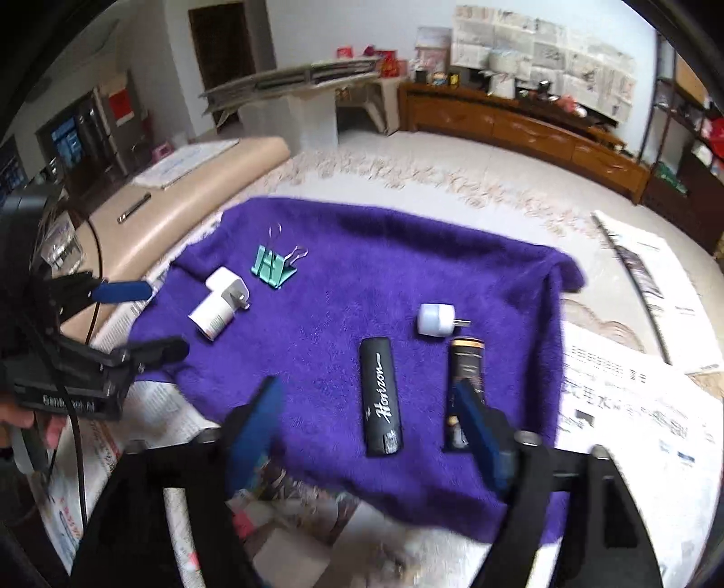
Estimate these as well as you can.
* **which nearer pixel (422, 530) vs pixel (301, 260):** pixel (422, 530)
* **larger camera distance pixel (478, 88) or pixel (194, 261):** pixel (478, 88)
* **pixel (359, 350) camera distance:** 8 in
